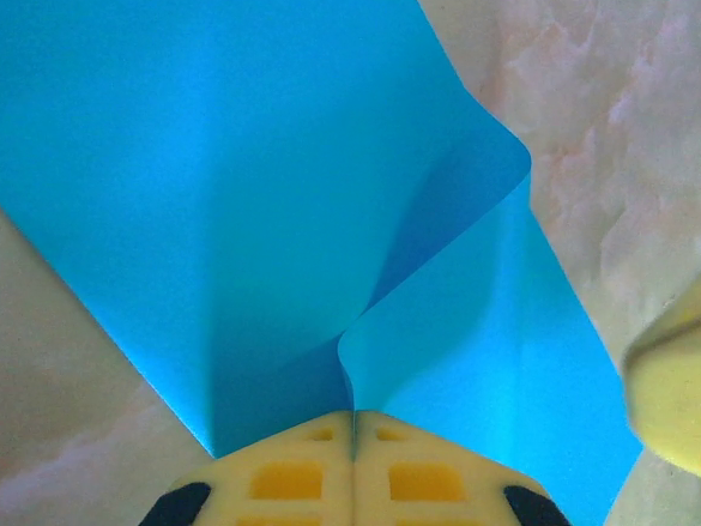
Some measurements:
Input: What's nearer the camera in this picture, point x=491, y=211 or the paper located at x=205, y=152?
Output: the paper located at x=205, y=152
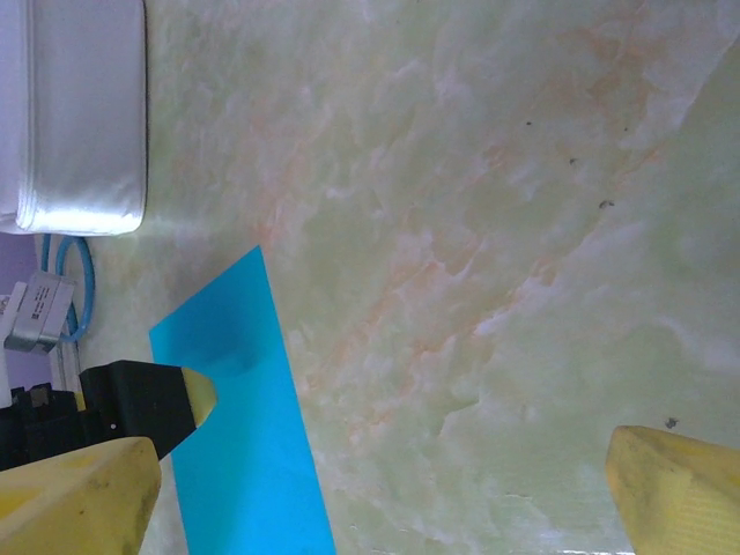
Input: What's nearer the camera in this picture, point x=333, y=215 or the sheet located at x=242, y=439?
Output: point x=333, y=215
